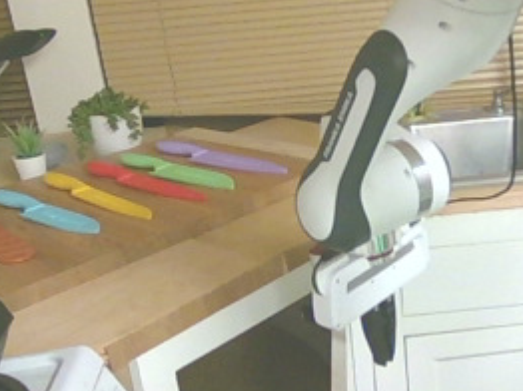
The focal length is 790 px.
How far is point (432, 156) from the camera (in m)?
0.875
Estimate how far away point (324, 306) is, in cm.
94.8
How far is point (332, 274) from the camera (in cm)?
94.0
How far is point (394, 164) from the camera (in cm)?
85.1
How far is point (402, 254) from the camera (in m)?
1.040
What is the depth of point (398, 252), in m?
1.033
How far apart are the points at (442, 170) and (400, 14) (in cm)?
21.2
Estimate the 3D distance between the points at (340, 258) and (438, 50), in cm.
34.1
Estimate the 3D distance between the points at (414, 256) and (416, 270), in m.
0.021
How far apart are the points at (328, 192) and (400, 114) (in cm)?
11.9
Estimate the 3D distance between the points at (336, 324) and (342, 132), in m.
0.279
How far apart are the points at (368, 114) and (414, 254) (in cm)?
34.9
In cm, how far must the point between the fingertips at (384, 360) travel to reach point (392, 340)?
3.3
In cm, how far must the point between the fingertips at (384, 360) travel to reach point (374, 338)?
4.6
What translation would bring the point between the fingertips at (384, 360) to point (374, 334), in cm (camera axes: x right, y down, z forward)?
-1.4, -4.0, -3.2
